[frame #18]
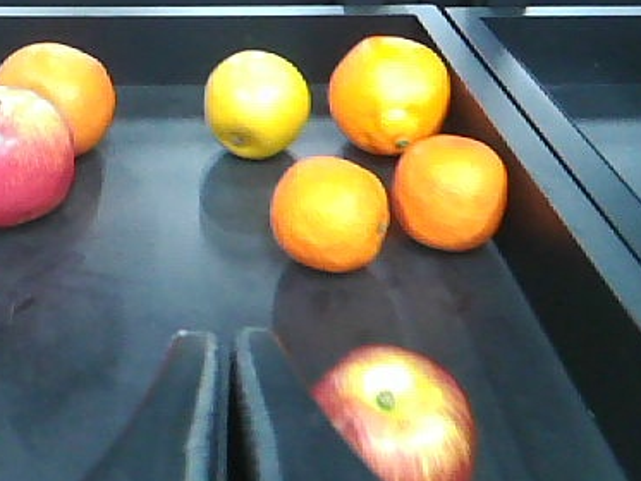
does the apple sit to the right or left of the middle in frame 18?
left

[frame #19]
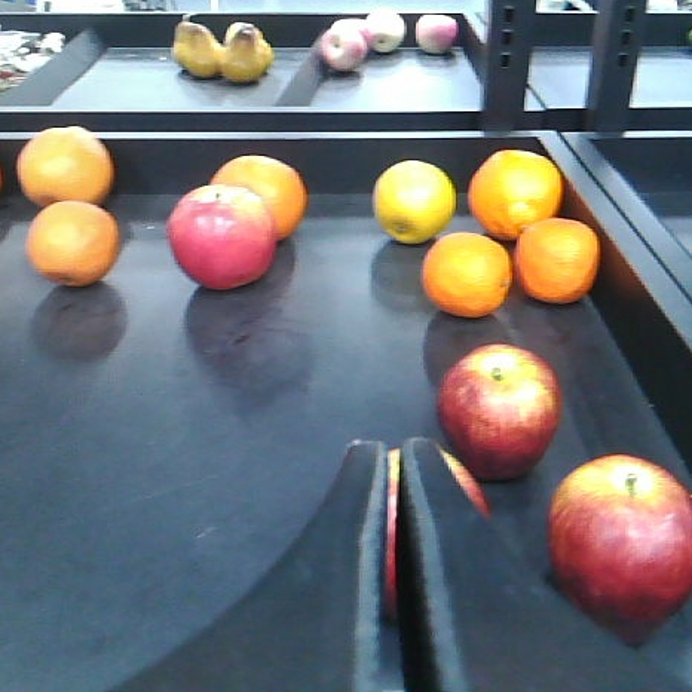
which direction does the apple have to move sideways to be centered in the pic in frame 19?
left

